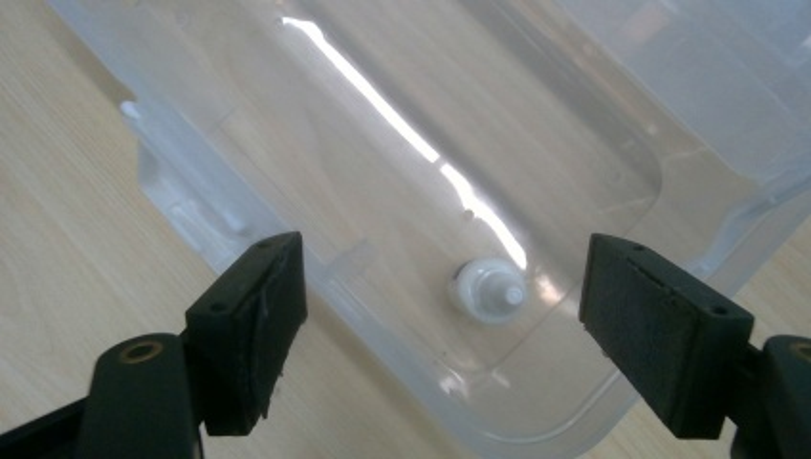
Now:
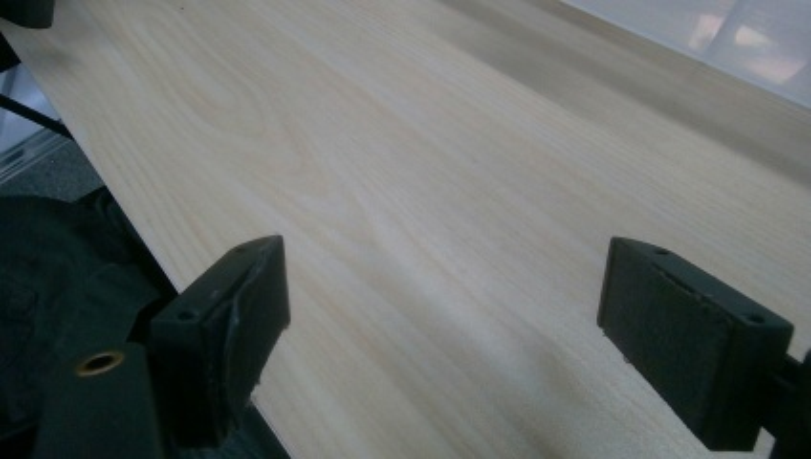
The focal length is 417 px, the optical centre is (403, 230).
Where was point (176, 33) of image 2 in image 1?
out of view
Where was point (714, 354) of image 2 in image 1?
on the gripper
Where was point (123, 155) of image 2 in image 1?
out of view
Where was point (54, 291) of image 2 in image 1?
out of view
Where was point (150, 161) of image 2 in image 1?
out of view
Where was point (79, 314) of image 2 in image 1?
out of view
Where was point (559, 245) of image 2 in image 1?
hidden
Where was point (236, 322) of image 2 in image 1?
on the gripper
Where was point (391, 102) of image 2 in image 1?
[124, 291]
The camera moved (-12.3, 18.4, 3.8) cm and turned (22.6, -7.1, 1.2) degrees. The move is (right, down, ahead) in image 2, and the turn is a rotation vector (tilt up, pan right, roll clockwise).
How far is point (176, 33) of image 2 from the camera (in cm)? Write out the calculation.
Same point in image 1: out of view, so can't triangulate
Depth ~ 22.5 cm
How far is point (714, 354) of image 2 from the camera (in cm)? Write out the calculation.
Same point in image 1: it moves with the camera, so can't triangulate
Depth ~ 6.6 cm
